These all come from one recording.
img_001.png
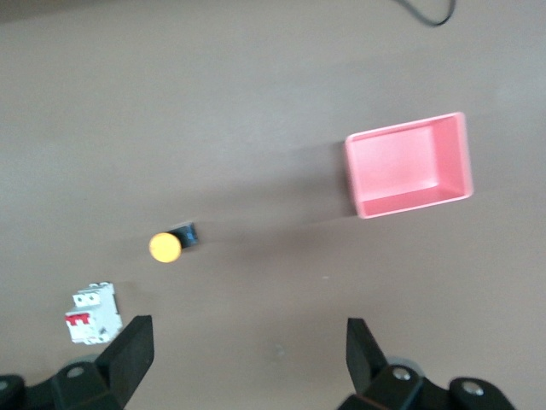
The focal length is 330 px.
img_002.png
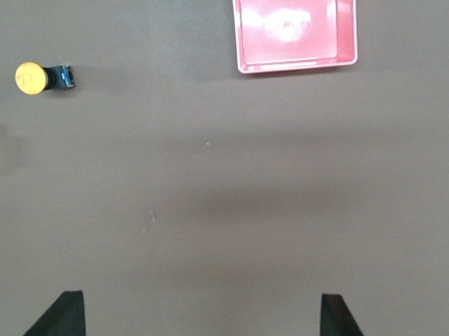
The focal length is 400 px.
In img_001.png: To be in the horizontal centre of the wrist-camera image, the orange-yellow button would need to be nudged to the right.
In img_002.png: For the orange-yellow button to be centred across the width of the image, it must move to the right.
